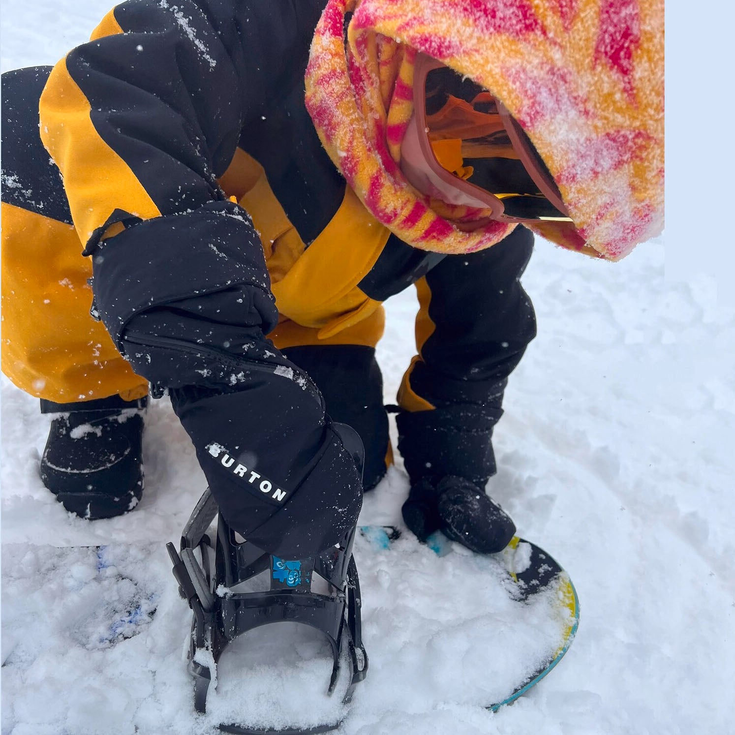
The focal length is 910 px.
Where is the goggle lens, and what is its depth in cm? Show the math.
Position in the image: (486, 147)
Endpoints: (426, 74), (563, 220)
Size in the image = sqrt((563 - 426)^2 + (220 - 74)^2) = 200 px
Physical size ≈ 14.9 cm
Distance = focal length * physical size / size in the image = 910 * 14.9 / 200 = 67.8 cm
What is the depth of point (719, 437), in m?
0.996
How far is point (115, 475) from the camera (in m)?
0.780
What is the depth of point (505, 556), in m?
0.812
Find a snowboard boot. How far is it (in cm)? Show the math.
Position in the image: (95, 456)
Endpoints: (93, 519), (96, 400)
Size in the image = sqrt((96 - 93)^2 + (519 - 400)^2) = 119 px
Physical size ≈ 10.2 cm
Distance = focal length * physical size / size in the image = 910 * 10.2 / 119 = 78.0 cm
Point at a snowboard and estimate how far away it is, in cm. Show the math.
Position in the image: (520, 587)
Endpoints: (363, 525), (572, 638)
Size in the image = sqrt((572 - 363)^2 + (638 - 525)^2) = 238 px
Physical size ≈ 20.5 cm
Distance = focal length * physical size / size in the image = 910 * 20.5 / 238 = 78.4 cm
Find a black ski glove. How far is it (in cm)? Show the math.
Position in the image: (458, 514)
Endpoints: (409, 497), (514, 534)
Size in the image = sqrt((514 - 409)^2 + (534 - 497)^2) = 111 px
Physical size ≈ 9.8 cm
Distance = focal length * physical size / size in the image = 910 * 9.8 / 111 = 80.3 cm
